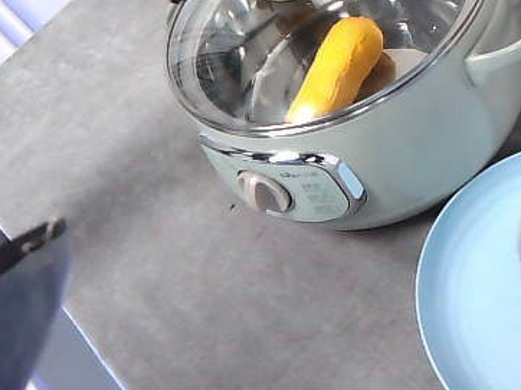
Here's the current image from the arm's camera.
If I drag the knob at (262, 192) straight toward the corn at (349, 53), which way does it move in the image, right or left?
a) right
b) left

a

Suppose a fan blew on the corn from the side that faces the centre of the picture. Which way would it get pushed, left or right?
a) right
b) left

a

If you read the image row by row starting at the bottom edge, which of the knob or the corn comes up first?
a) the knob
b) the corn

a

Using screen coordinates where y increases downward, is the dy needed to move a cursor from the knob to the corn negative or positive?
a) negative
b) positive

a

